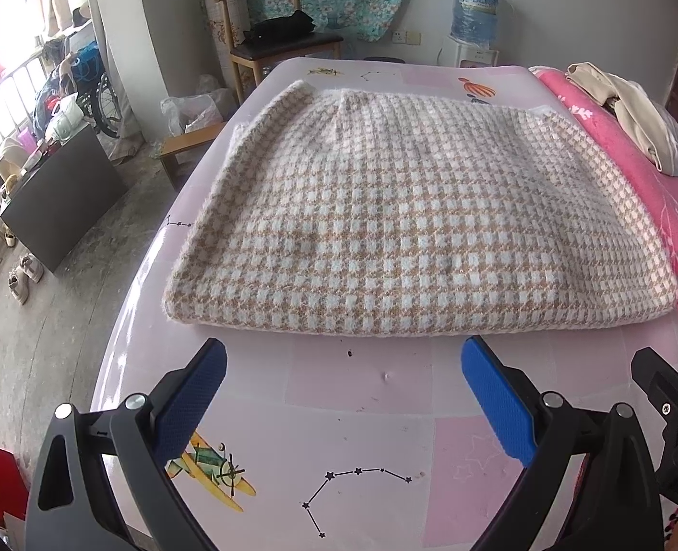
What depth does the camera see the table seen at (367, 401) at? Roughly 175 mm
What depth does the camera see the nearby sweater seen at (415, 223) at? Roughly 193 mm
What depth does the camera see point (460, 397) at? Roughly 170 mm
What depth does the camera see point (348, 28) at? Roughly 1210 mm
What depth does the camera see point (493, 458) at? Roughly 146 mm
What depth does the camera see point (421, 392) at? Roughly 175 mm
